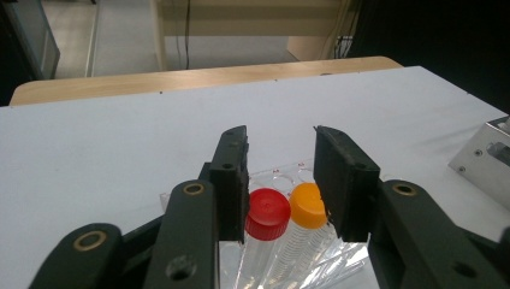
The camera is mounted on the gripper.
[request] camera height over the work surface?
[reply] It's 22 centimeters up.
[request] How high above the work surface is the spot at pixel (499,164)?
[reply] It's 4 centimeters up.
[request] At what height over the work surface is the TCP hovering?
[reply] The drop is 14 centimeters.
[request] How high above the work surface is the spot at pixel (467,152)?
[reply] It's 3 centimeters up.
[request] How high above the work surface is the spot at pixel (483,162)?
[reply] Its height is 3 centimeters.
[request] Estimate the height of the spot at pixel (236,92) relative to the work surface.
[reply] Its height is 0 centimeters.
